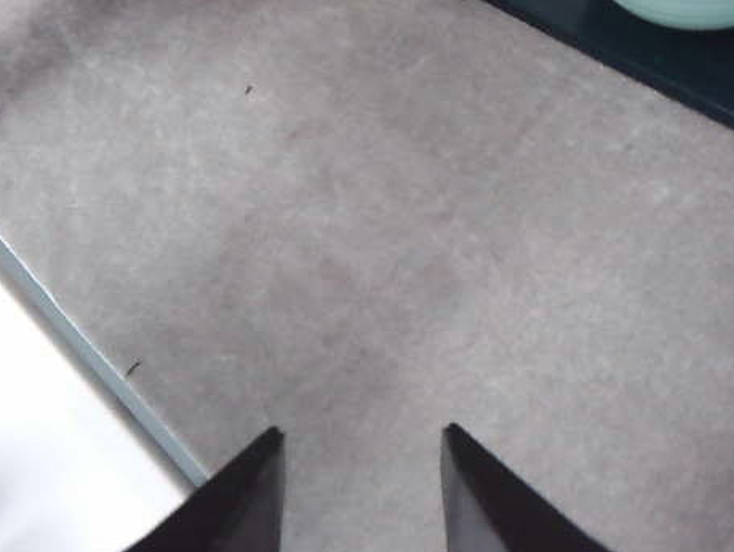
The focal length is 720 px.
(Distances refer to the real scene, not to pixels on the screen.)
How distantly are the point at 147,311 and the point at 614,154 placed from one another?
0.231m

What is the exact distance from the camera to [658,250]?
290 millimetres

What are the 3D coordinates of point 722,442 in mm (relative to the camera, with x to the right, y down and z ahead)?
(126, 59, 259)

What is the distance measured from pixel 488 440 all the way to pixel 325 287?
0.330 ft

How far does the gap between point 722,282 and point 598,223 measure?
0.169 ft

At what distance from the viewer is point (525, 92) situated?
0.334 meters

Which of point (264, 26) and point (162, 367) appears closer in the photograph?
point (162, 367)

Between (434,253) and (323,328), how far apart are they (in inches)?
2.35

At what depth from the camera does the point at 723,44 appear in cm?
30.9

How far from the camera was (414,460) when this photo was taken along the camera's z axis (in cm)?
29.0

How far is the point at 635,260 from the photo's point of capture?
0.291 meters

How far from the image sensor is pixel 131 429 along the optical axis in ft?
1.105

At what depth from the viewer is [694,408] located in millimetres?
266

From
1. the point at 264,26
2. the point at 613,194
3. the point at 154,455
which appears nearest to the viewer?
the point at 613,194

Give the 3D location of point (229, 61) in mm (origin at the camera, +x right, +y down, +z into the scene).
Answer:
(-76, -119, 399)

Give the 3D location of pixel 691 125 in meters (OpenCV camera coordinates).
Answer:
(0.135, -0.063, 0.304)

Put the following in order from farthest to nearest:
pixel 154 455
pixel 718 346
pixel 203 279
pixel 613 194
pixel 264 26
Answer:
pixel 264 26 > pixel 203 279 > pixel 154 455 > pixel 613 194 > pixel 718 346

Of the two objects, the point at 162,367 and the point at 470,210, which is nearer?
the point at 470,210

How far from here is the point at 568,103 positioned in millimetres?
325

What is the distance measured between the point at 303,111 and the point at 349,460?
17.8cm

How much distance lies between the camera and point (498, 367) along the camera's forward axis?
293mm

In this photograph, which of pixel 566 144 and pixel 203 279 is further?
pixel 203 279

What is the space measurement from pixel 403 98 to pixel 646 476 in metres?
0.201
